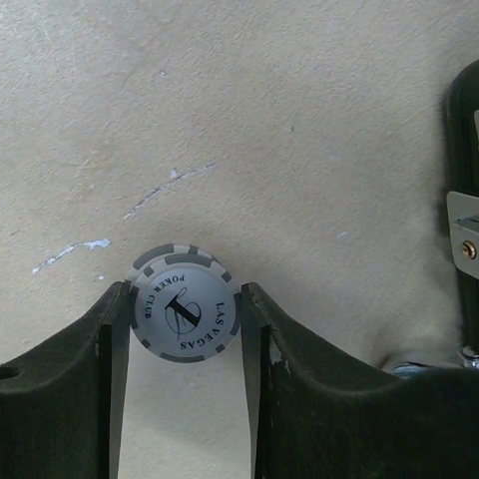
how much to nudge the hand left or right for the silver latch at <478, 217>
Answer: 3.5 inches right
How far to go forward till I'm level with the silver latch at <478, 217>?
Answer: 0.2 inches
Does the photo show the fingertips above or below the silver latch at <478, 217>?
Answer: below
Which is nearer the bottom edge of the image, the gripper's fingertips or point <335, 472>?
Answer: point <335, 472>
